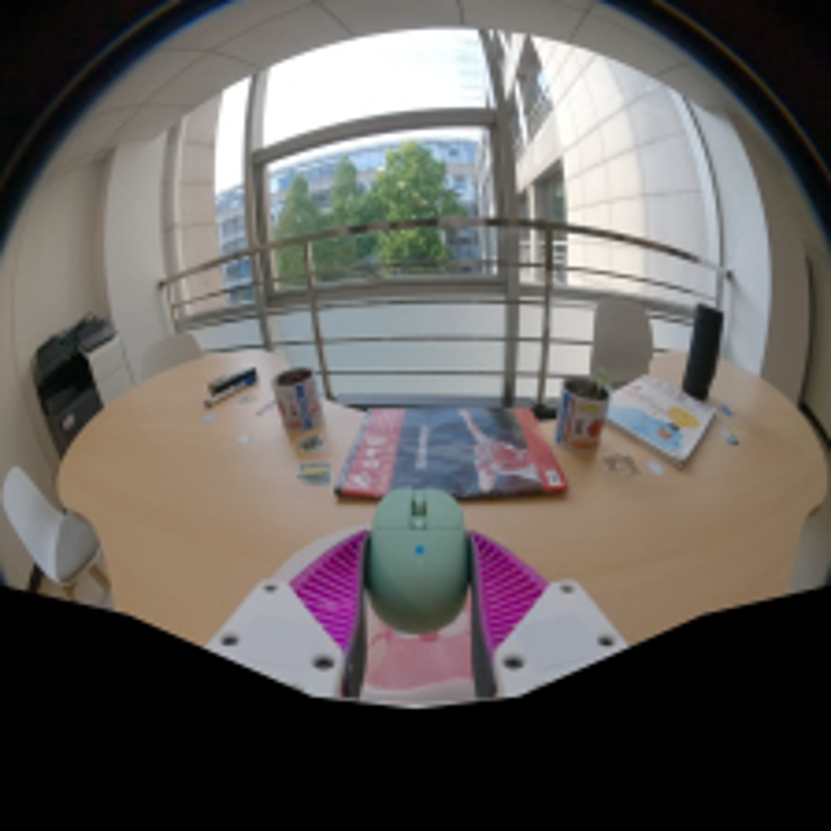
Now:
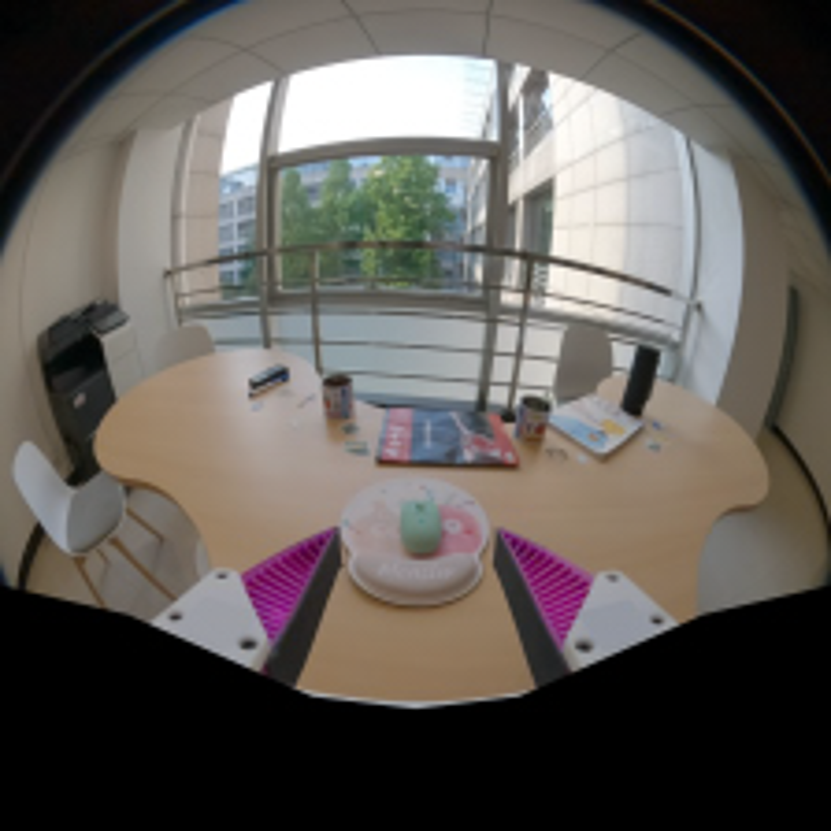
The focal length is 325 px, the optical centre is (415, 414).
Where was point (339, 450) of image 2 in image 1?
[290, 477]
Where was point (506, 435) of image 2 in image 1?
[544, 442]
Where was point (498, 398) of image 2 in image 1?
[527, 391]
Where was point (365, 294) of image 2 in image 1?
[368, 286]
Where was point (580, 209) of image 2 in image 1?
[592, 187]
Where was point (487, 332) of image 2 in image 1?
[509, 315]
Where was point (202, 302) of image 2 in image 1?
[198, 310]
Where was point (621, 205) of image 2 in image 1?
[634, 176]
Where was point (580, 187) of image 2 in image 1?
[589, 164]
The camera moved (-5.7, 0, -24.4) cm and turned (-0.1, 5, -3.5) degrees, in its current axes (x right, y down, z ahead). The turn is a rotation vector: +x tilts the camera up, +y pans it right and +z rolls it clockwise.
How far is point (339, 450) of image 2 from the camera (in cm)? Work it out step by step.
Match in image 1: (290, 477)
Lens distortion: too large to triangulate
Depth by eye ≈ 63.8 cm
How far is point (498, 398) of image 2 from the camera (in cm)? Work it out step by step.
Match in image 1: (527, 391)
Lens distortion: small
With the camera's turn undone = (527, 391) rotated by (0.1, -5, 3.5) degrees = (497, 397)
Shift in x = 497 - 498 = -1 px, too small to triangulate
Depth by eye ≈ 216.4 cm
